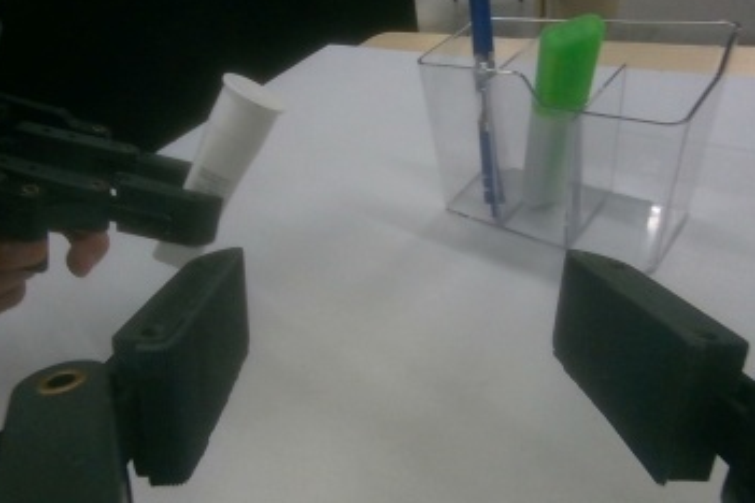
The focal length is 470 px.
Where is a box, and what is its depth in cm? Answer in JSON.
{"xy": [622, 147], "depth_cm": 19.6}
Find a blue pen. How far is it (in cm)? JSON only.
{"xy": [480, 18], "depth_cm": 25.9}
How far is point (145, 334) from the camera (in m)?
0.066
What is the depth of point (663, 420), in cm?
7.1
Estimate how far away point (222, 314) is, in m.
0.082
